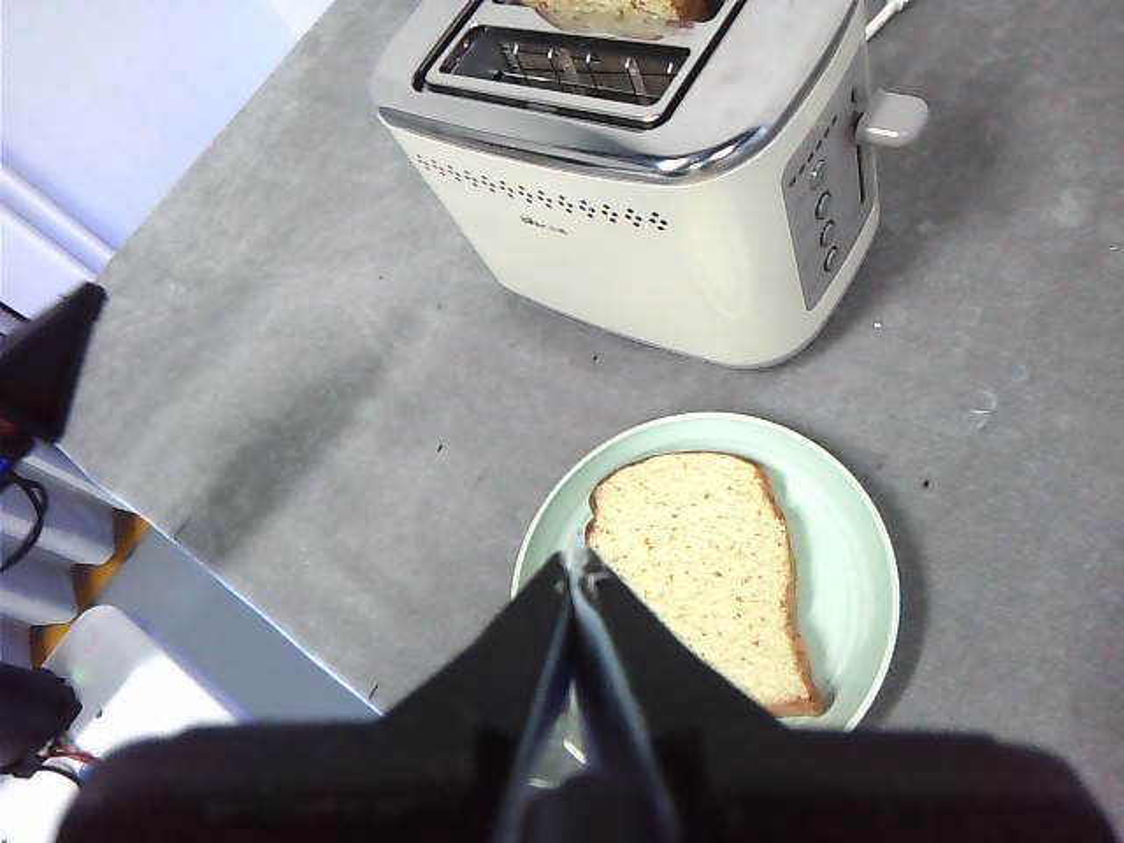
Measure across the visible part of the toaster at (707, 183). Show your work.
Actual size ≈ 25.3 cm
Edge pixels: (427, 183), (877, 183)
Size in pixels = 877 − 427 = 450 px
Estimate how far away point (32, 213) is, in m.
1.287
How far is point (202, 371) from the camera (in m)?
0.669
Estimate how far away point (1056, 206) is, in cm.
46.0
